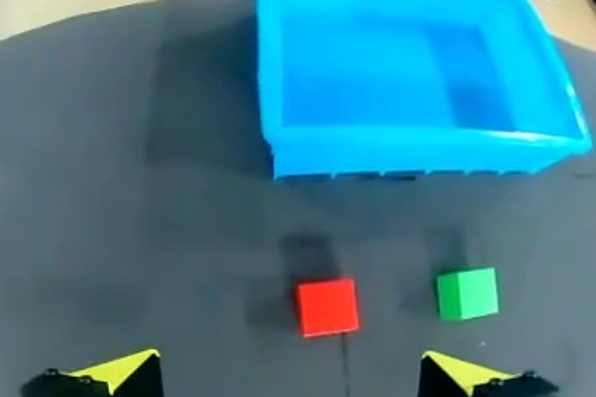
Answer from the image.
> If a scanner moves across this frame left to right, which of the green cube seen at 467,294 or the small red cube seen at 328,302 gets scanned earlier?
The small red cube.
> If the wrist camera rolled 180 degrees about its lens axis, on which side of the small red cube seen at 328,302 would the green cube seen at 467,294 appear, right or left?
Left.
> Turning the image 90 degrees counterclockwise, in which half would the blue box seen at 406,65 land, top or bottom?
Top.
